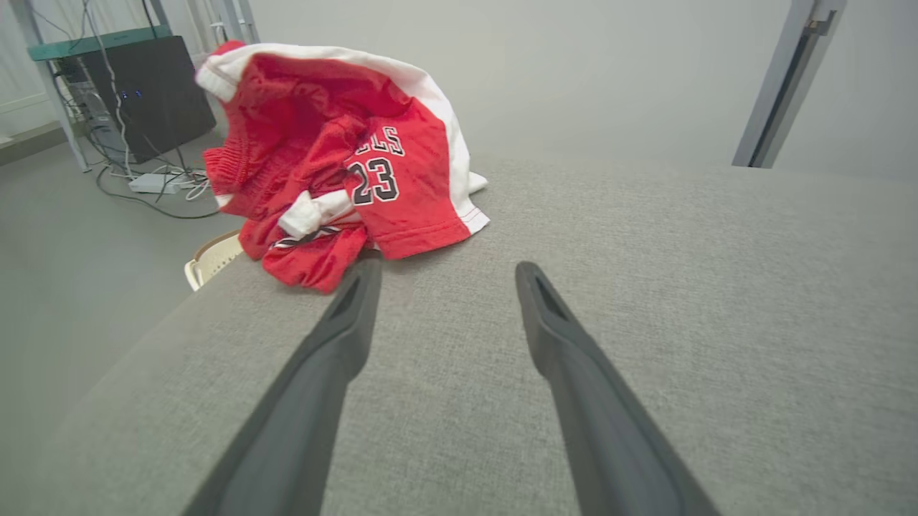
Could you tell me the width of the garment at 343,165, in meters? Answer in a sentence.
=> In reality, the garment at 343,165 is 0.189m wide.
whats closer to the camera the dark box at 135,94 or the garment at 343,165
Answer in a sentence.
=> From the camera's viewpoint, the closer of the dark box at 135,94 and the garment at 343,165 is the garment.
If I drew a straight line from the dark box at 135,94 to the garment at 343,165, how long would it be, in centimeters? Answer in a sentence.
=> The actual distance between the dark box at 135,94 and the garment at 343,165 is close to 149.1cm.
